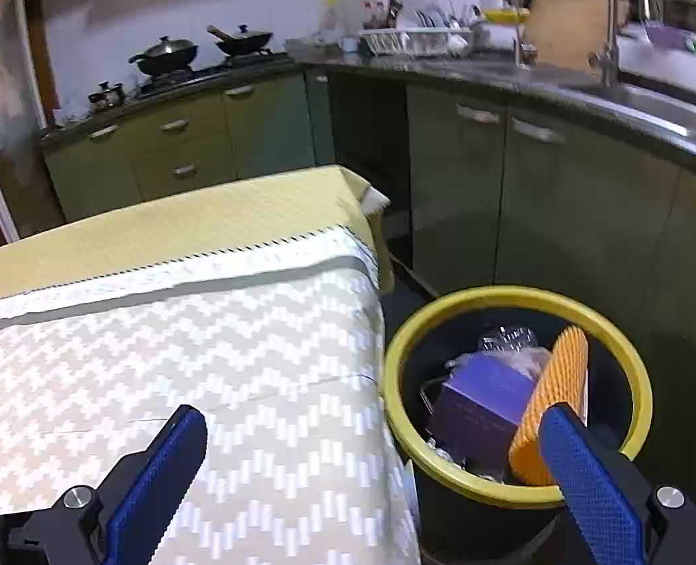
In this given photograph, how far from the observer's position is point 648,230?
0.551m

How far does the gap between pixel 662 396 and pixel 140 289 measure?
2.813 ft

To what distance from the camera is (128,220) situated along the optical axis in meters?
0.510

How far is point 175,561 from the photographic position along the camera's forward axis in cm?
17.1

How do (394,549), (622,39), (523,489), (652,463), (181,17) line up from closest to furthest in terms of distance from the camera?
(394,549) → (523,489) → (652,463) → (622,39) → (181,17)

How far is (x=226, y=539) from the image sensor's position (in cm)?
18.4

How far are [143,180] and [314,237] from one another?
5.340 feet

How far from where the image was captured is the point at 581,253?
0.719 metres

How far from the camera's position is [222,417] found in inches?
10.04

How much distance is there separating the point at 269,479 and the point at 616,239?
69.3cm

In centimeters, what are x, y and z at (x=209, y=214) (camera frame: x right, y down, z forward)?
(-17.2, -8.5, 49.0)

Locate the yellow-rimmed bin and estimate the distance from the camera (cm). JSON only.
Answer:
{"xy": [516, 299], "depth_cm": 39.5}

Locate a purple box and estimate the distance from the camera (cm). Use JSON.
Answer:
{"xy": [482, 402], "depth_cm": 30.3}

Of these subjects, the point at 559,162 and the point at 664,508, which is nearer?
the point at 664,508

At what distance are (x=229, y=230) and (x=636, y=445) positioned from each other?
0.456 m

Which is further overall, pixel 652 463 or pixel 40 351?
pixel 652 463

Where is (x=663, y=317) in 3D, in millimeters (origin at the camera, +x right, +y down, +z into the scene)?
(546, 55, 562)

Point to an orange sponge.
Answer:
[546, 398]

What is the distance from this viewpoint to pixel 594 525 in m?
0.067

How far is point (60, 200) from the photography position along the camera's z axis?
1558mm
